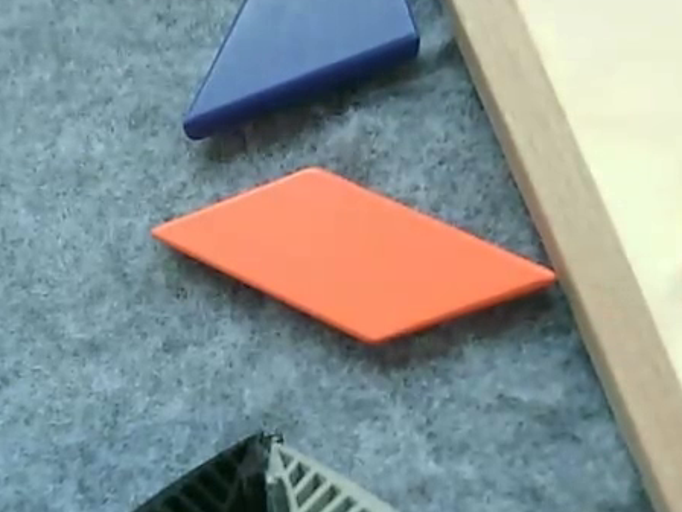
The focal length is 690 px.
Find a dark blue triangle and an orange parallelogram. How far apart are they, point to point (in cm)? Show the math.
Dark blue triangle: pixel (297, 43), depth ≈ 12.8 cm
Orange parallelogram: pixel (363, 262), depth ≈ 12.3 cm
Gap in the image plane ≈ 4.3 cm
Depth gap = 12.8 - 12.3 = 0.5 cm
Total distance = √(gap in the image plane² + depth gap²) = √(4.3² + 0.5²) = 4.3 cm
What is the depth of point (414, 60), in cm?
13.3
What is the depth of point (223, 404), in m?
0.136
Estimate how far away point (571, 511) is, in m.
0.125
